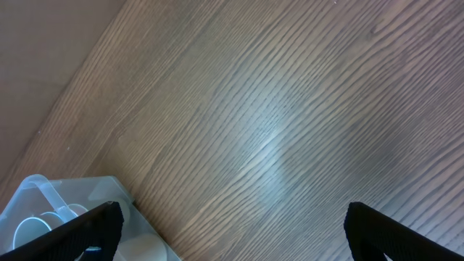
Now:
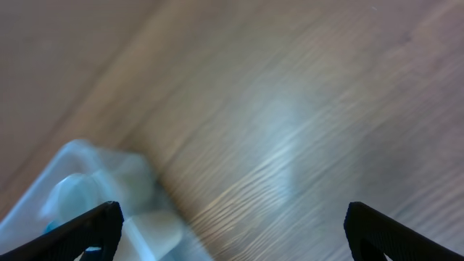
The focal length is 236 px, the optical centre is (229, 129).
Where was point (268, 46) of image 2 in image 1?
[232, 51]
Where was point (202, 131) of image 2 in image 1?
[174, 146]
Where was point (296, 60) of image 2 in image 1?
[261, 63]
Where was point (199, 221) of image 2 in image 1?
[180, 240]
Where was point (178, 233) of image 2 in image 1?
[162, 255]
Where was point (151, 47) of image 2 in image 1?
[110, 62]
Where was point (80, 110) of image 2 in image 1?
[44, 135]
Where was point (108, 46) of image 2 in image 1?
[64, 65]
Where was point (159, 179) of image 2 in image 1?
[135, 200]
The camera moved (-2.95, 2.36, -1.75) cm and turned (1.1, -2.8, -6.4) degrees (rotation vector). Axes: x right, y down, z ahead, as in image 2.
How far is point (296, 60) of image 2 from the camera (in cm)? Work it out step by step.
In image 1: (261, 63)
Lens distortion: small
Without the rotation = (261, 63) rotated by (-1.1, 2.8, 6.4) degrees = (280, 72)
Disparity in x = 280 - 296 = -16 px
Pixels from centre = 280 - 229 = 51 px
Depth = (focal length * move right - pixels from centre * move ahead) / disparity = (236 * (-2.95) - 51 * (-1.75)) / (-16) = (-696.2 - (-89.25)) / (-16) = -606.95 / (-16) = 37.9 cm
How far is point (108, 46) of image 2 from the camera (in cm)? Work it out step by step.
In image 1: (64, 65)
Lens distortion: small
Without the rotation = (64, 65) rotated by (-1.1, 2.8, 6.4) degrees = (89, 55)
Disparity in x = 89 - 108 = -19 px
Pixels from centre = 89 - 229 = -140 px
Depth = (focal length * move right - pixels from centre * move ahead) / disparity = (236 * (-2.95) - (-140) * (-1.75)) / (-19) = (-696.2 - 245) / (-19) = -941.2 / (-19) = 49.5 cm
